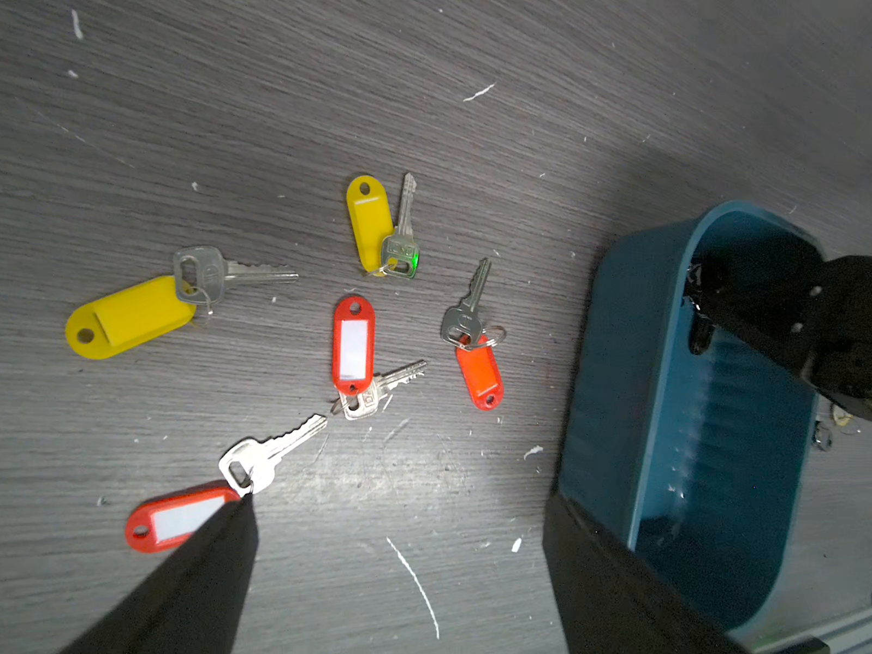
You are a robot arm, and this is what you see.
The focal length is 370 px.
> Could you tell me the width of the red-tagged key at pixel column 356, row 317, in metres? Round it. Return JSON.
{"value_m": 0.02}
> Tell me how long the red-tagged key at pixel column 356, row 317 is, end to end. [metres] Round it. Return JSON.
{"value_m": 0.05}
